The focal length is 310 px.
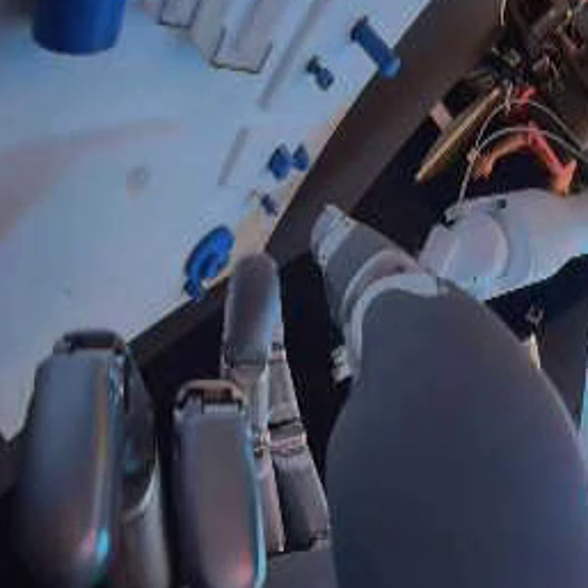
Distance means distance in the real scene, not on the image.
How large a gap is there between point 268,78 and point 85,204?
140 millimetres

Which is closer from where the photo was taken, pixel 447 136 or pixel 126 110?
pixel 126 110

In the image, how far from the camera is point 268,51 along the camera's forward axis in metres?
0.164

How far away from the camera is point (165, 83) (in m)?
0.150

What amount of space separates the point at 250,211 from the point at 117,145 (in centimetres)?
21.7

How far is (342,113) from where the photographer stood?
1.131ft

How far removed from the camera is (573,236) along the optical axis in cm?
33.1

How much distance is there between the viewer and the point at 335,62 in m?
0.244

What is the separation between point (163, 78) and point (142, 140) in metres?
0.032

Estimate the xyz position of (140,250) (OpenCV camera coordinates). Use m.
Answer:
(-0.123, -0.031, 0.235)

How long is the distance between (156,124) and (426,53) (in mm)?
383

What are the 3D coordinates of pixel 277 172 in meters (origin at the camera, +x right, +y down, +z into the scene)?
(-0.016, -0.092, 0.288)

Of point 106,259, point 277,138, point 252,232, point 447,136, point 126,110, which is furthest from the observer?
point 447,136

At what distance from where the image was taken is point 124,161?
16.2 centimetres

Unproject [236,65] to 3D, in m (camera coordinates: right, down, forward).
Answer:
(-0.033, -0.100, 0.155)

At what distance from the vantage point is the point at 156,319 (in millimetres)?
352

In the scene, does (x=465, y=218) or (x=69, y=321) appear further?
(x=465, y=218)

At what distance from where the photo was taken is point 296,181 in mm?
403

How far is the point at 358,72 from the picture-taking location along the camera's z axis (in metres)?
0.289

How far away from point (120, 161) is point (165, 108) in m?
0.034

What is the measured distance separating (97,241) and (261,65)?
0.131 meters

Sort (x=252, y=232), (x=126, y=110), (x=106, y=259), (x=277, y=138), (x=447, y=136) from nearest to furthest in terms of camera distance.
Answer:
1. (x=126, y=110)
2. (x=106, y=259)
3. (x=277, y=138)
4. (x=252, y=232)
5. (x=447, y=136)

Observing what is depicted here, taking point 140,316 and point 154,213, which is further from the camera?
point 140,316
